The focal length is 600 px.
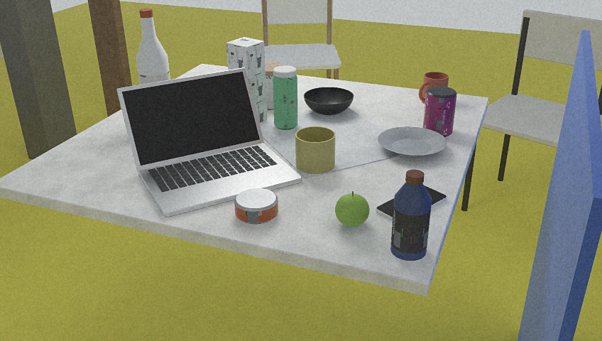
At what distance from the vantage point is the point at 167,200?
1.196 m

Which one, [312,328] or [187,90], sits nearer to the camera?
[187,90]

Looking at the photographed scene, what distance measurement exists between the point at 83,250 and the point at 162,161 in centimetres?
137.8

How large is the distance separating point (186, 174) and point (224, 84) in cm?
25.1

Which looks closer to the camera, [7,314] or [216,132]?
[216,132]

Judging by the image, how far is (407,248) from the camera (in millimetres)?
1018

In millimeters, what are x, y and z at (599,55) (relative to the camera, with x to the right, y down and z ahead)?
(1250, -483, 2506)

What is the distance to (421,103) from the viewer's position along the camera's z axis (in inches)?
66.40

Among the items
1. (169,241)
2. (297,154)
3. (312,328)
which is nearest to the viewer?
(297,154)

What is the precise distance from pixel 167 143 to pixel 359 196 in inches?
18.99

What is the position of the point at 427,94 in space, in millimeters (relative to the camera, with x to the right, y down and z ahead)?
(307, -185, 1452)

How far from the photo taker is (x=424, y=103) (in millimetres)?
1682

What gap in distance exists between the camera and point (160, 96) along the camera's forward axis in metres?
1.349

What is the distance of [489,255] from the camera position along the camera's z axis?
2.460m

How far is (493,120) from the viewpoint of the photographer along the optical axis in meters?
2.540

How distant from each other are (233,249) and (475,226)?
1.798m

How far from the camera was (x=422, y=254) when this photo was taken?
1031mm

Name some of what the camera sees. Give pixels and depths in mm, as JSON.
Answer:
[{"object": "jar", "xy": [285, 97], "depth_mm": 1477}, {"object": "laptop", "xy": [199, 141], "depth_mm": 1373}, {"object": "bowl", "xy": [329, 98], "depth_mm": 1673}, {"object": "can", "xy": [256, 206], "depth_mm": 1128}]
